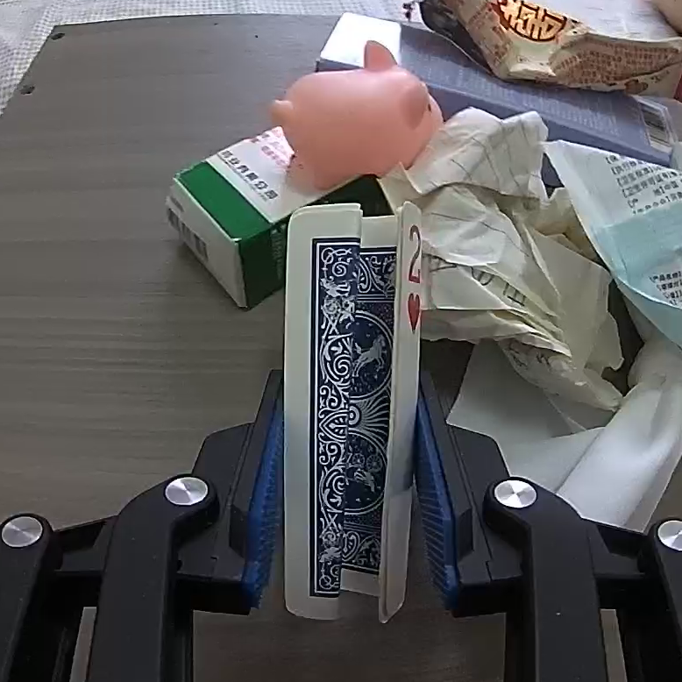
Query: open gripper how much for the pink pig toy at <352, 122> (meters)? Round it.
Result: Around 0.04 m across.
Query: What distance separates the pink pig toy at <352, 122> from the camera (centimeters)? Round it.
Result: 14 cm or so.
